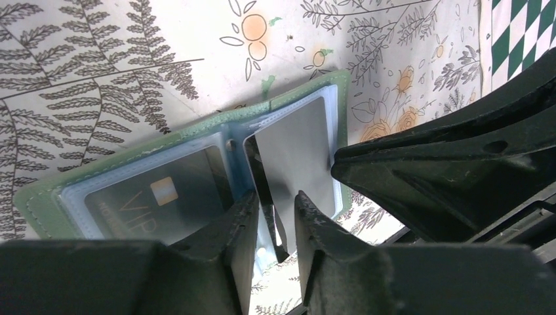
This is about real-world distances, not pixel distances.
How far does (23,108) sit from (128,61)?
35 mm

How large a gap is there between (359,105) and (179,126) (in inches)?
4.64

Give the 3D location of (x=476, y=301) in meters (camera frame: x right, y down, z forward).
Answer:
(0.021, 0.015, 0.030)

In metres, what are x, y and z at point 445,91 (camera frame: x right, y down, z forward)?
(0.148, -0.062, 0.250)

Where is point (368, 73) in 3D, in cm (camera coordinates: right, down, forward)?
(5.7, -5.6, 18.1)

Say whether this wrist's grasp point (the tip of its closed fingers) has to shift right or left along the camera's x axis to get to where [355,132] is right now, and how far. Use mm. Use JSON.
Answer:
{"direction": "right", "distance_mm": 54}

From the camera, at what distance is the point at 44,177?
97 millimetres

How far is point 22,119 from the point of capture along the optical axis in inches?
3.51

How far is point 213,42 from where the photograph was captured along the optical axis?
11.7cm

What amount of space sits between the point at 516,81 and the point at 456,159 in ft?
0.186

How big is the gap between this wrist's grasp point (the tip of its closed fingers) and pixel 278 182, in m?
0.010

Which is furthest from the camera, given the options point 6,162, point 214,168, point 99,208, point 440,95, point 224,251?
point 440,95

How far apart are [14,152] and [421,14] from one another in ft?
0.767

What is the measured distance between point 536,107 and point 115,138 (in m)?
0.190

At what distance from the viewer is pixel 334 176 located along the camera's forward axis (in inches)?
6.61

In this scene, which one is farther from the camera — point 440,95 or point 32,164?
point 440,95

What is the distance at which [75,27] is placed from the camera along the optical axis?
0.294 ft

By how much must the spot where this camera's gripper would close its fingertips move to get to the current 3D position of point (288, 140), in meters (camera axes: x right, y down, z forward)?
(0.007, -0.029, 0.003)

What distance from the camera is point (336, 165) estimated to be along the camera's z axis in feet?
0.547

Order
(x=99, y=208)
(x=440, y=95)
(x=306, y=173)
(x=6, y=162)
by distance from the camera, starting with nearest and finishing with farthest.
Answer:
(x=6, y=162) < (x=99, y=208) < (x=306, y=173) < (x=440, y=95)

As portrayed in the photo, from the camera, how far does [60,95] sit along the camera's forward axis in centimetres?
9.3

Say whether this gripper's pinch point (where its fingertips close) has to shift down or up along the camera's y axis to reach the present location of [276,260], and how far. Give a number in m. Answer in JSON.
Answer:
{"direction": "down", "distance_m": 0.045}

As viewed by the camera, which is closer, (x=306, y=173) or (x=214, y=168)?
(x=214, y=168)

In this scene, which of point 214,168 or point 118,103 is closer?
point 118,103

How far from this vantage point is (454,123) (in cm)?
14.9

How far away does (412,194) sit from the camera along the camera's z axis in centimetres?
15.0
